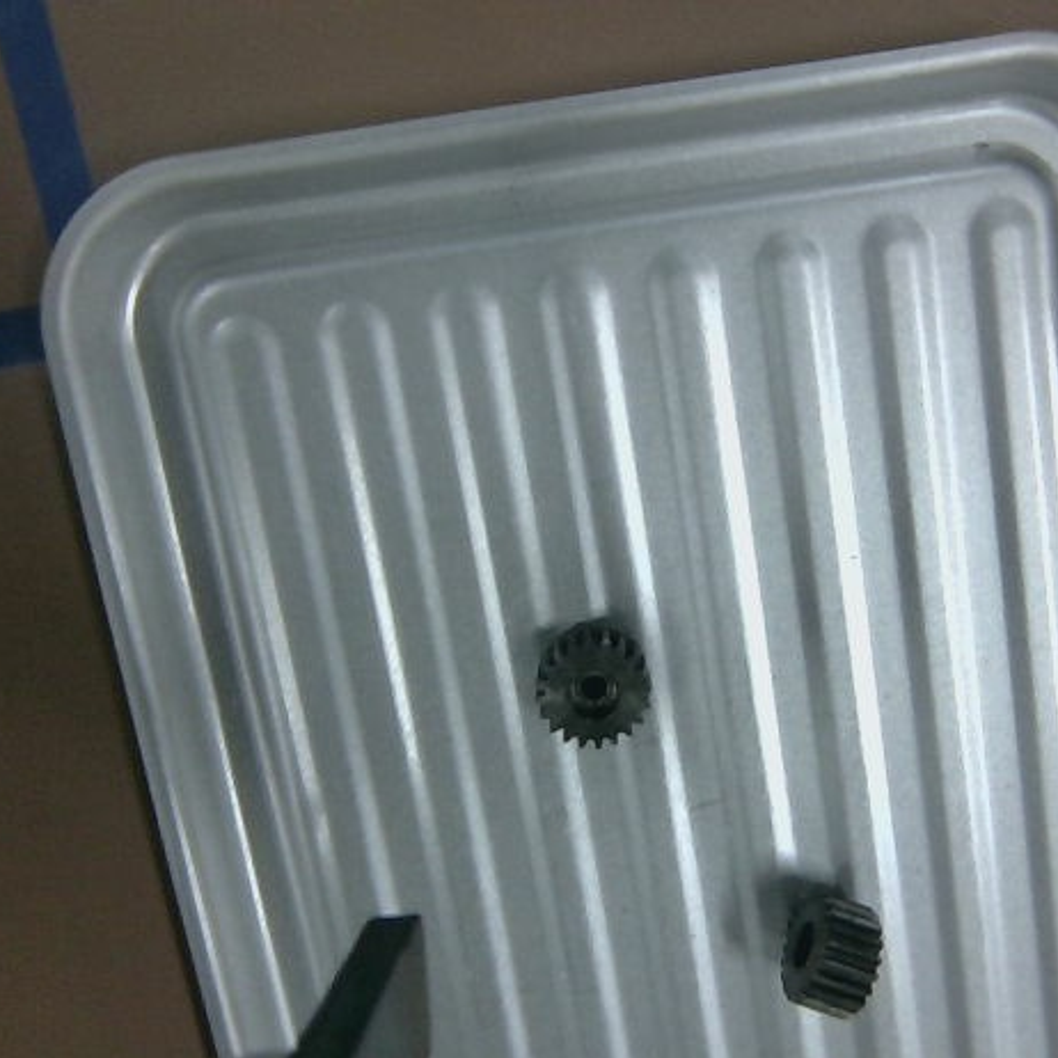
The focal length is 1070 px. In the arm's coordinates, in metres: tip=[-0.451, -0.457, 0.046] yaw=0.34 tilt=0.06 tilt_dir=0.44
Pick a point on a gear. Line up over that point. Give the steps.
Gear: at (591, 669)
Going straight down, the gripper lands at: (709, 813)
Offset right in the image ≈ -0.022 m
Offset up in the image ≈ 0.033 m
Image right, in the arm's axes = (cos(yaw), sin(yaw)) = (cos(0.34), sin(0.34)) = (0.943, 0.333)
Image up, in the arm's axes = (-sin(yaw), cos(yaw)) = (-0.333, 0.943)
Move = offset right · image right + offset up · image up = -0.022 · (0.943, 0.333) + 0.033 · (-0.333, 0.943) = (-0.032, 0.024) m
New position = tip + move = (-0.451, -0.457) + (-0.032, 0.024) = (-0.483, -0.433) m
Distance to move = √((-0.032)² + 0.024²) = 0.040 m
Lined up before moving (within 0.02 m)? 0.040 ≥ 0.02, so no
